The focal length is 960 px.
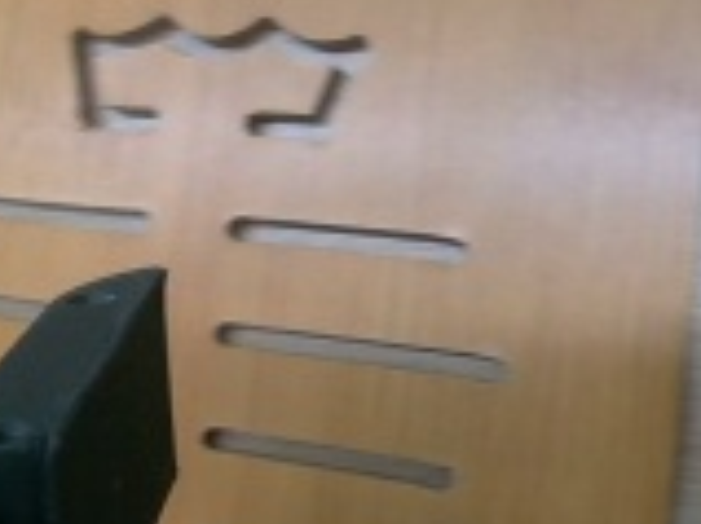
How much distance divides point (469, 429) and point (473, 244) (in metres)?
0.03

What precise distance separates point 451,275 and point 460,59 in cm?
3.0

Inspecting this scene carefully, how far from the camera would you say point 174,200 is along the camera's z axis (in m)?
0.14

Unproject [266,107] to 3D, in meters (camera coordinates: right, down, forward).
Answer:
(-0.012, -0.023, 0.141)

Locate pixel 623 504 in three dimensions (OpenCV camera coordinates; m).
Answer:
(0.035, 0.031, 0.122)

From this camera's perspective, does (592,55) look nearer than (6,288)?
Yes

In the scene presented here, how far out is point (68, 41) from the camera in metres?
0.15

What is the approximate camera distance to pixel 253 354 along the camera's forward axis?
5.48 inches

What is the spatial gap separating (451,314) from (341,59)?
0.131ft

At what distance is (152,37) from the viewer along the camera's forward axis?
0.15 meters

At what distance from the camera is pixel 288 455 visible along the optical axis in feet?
0.45

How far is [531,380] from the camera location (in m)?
0.13

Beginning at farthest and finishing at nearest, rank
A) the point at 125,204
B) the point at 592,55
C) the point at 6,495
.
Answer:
the point at 125,204 > the point at 592,55 > the point at 6,495

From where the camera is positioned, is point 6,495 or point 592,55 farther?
point 592,55

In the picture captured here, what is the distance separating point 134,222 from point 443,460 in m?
0.06

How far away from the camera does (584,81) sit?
0.13 meters

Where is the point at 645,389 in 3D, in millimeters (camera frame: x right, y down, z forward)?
(38, 16, 122)

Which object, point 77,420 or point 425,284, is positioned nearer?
point 77,420

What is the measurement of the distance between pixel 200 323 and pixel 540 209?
0.171ft

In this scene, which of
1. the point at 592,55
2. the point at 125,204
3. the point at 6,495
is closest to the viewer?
the point at 6,495

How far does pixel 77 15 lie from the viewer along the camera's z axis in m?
0.15

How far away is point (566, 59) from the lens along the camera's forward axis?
0.421ft

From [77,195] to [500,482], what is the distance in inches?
3.06
